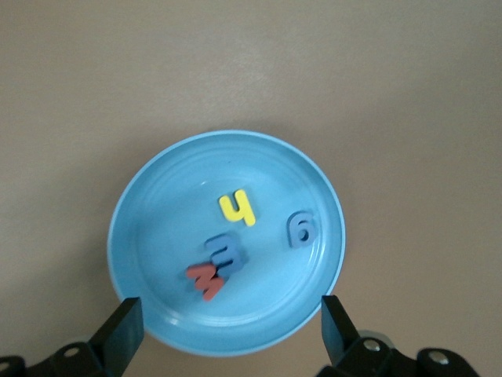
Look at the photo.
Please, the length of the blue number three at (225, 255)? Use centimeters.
3.7
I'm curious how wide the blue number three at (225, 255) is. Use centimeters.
2.6
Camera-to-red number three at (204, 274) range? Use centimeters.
26.9
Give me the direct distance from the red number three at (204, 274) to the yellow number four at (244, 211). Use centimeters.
6.6
